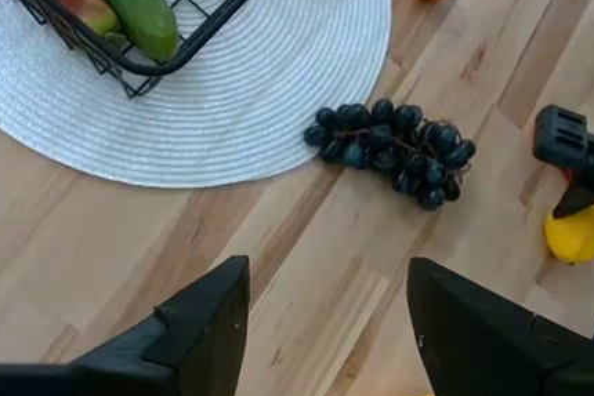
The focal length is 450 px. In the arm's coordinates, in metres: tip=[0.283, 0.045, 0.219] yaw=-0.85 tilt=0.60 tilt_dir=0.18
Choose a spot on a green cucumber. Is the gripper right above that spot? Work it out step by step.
Green cucumber: pixel (127, 4)
Going straight down, the gripper lands at: (203, 273)
Error right in the image ≈ -0.063 m
Error up in the image ≈ 0.179 m
Image right, in the arm's axes = (cos(yaw), sin(yaw)) = (cos(-0.85), sin(-0.85)) = (0.660, -0.751)
Image up, in the arm's axes = (-sin(yaw), cos(yaw)) = (0.751, 0.660)
Move = error right · image right + error up · image up = -0.063 · (0.660, -0.751) + 0.179 · (0.751, 0.660) = (0.093, 0.165) m
New position = tip + move = (0.283, 0.045) + (0.093, 0.165) = (0.376, 0.210) m
Length of the move = √(0.093² + 0.165²) = 0.189 m
Lined up (within 0.02 m)? 0.189 ≥ 0.02, so no
